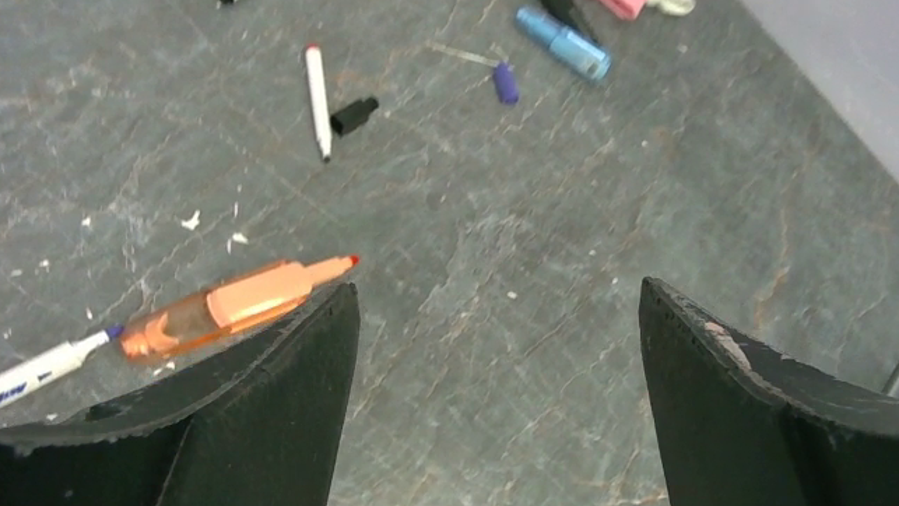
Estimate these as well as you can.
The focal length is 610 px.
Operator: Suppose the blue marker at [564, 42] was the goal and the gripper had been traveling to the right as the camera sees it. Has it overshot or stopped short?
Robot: stopped short
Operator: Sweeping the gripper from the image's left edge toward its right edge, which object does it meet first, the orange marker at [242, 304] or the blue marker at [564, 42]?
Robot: the orange marker
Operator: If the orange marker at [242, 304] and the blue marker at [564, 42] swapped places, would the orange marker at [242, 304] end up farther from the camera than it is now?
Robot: yes
